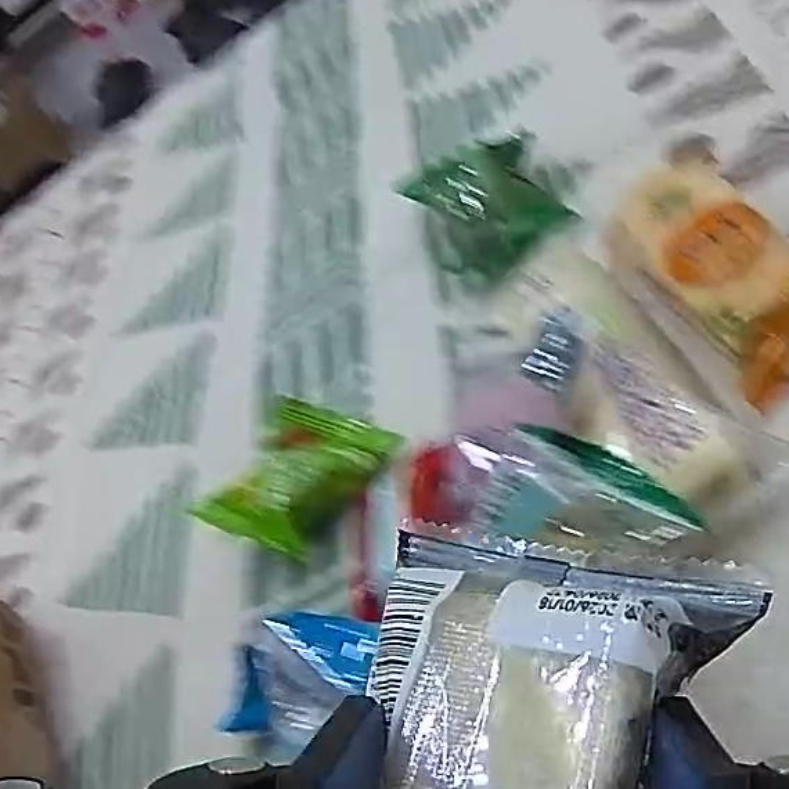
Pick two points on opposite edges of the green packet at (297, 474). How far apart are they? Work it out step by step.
Actual size ~ 4.9 cm
Edges: (248, 537), (345, 415)
Size in pixels = sqrt((345 - 248)**2 + (537 - 415)**2) = 156 px
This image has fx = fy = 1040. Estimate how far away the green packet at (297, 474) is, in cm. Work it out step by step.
Depth = focal length * actual size / size in pixels = 1040 * 4.9 / 156 = 32.7 cm
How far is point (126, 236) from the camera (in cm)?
53.6
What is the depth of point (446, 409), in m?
0.320
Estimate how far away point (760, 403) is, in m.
0.253
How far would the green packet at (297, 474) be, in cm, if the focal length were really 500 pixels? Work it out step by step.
Depth = focal length * actual size / size in pixels = 500 * 4.9 / 156 = 15.7 cm
